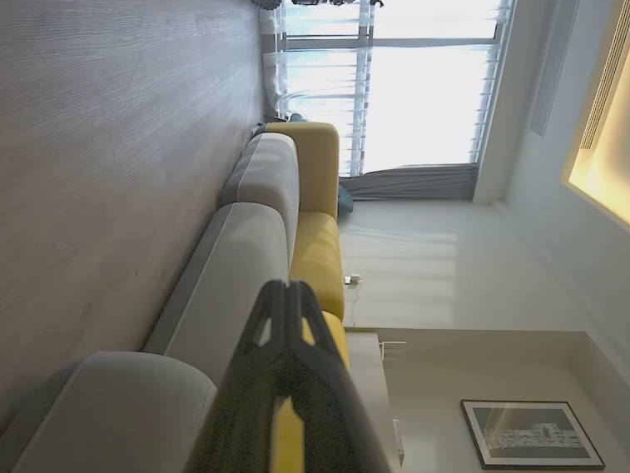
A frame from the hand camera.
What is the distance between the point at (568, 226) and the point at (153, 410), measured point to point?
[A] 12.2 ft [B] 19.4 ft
[A]
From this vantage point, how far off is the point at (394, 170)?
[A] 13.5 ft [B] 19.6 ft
[A]
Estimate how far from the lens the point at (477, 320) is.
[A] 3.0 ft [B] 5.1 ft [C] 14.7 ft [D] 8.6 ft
[D]
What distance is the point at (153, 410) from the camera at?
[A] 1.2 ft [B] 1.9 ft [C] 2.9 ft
[B]
